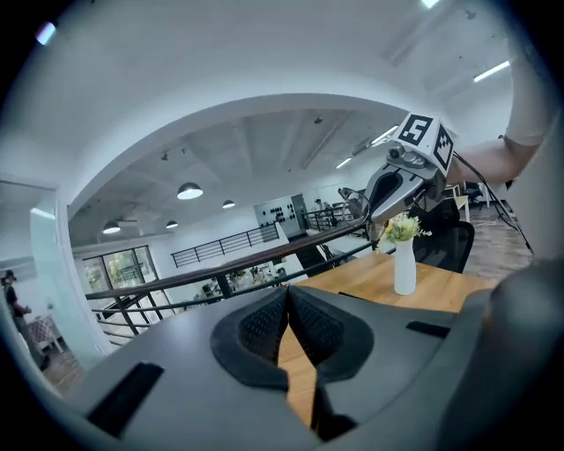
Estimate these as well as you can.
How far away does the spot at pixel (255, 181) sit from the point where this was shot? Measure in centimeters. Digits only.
657

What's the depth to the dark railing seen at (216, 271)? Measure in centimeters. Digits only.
89

